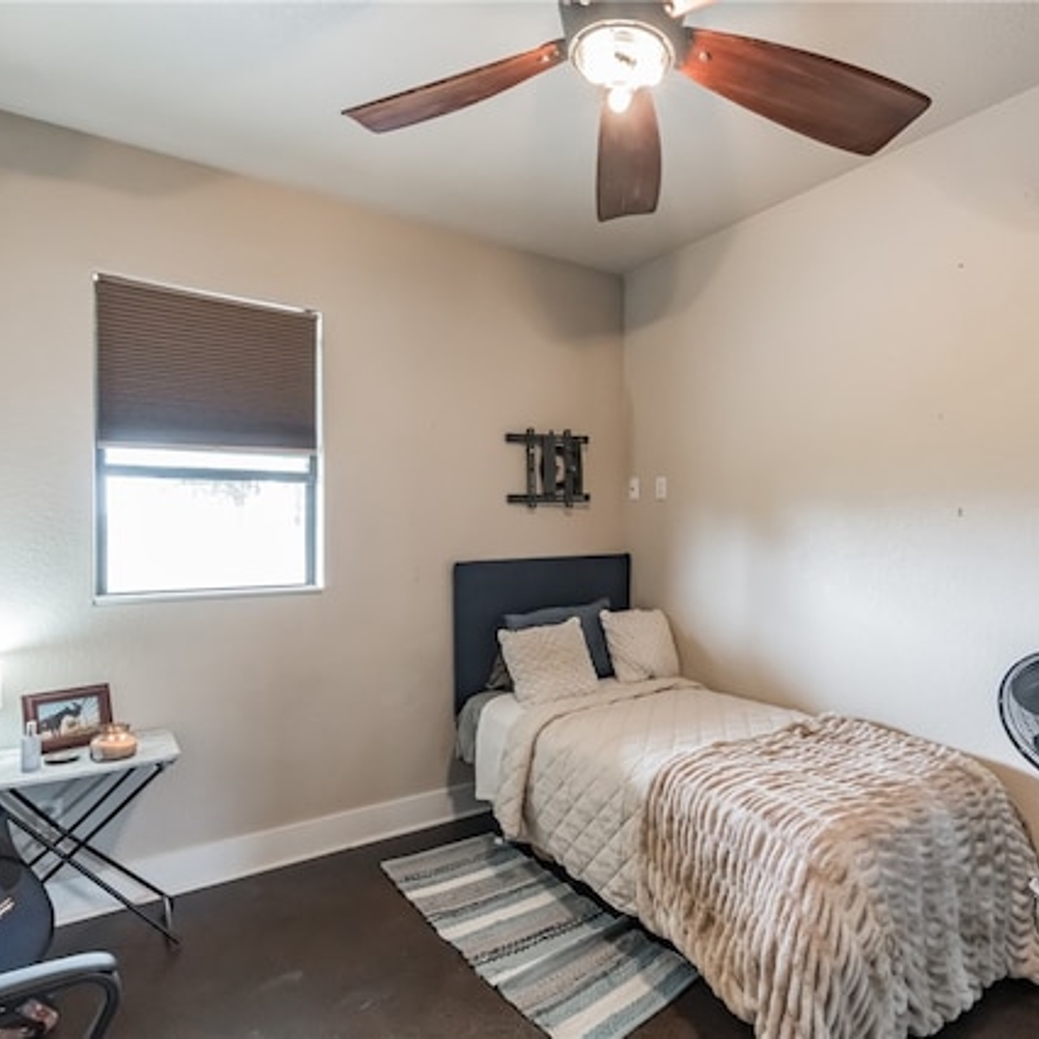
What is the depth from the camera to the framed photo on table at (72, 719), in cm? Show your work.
Edges: (23, 721), (112, 709)
True size across the view ≈ 31.8 cm
Size in the image = sqrt((112 - 23)^2 + (721 - 709)^2) = 90 px
Focal length ≈ 700 px
Distance = focal length * true size / size in the image = 700 * 31.8 / 90 = 247.3 cm
